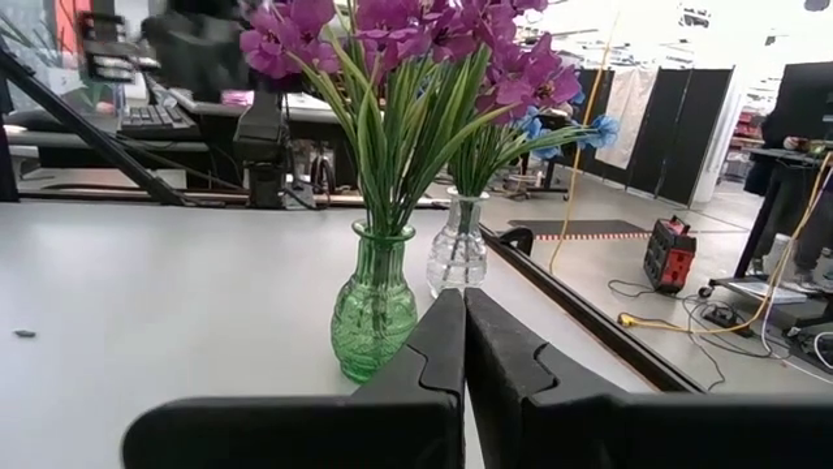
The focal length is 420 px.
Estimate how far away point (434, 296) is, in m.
0.51
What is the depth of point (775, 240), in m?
3.00
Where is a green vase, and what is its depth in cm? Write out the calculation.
Location: (374, 317)
Edges: (339, 294), (415, 311)
Size in pixels = sqrt((415 - 339)^2 + (311 - 294)^2) = 78 px
Actual size ≈ 6.8 cm
Depth = focal length * actual size / size in pixels = 420 * 6.8 / 78 = 36.6 cm
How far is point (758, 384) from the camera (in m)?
2.10
